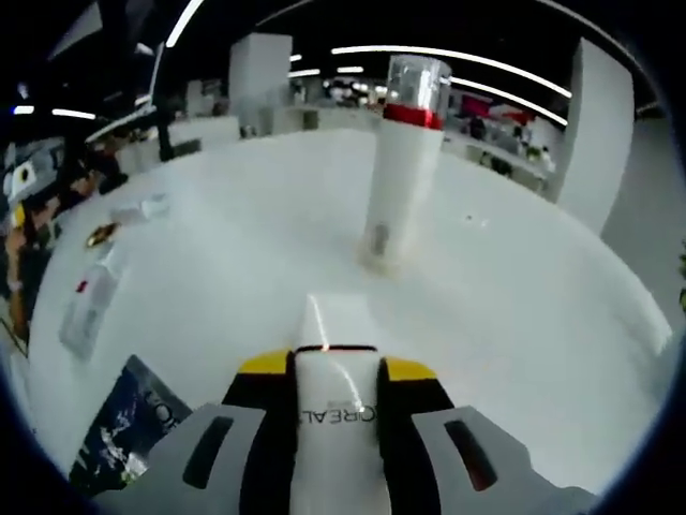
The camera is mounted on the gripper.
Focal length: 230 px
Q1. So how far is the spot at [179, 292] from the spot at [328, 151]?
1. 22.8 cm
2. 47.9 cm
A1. 2

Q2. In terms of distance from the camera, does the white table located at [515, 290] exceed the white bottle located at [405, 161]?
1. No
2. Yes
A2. 2

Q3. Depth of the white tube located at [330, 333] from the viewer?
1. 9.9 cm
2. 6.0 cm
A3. 1

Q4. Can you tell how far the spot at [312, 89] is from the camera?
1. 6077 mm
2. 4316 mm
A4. 2

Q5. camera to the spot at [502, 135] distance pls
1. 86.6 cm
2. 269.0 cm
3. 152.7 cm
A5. 2

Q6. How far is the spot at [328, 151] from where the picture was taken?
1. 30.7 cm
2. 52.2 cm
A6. 2

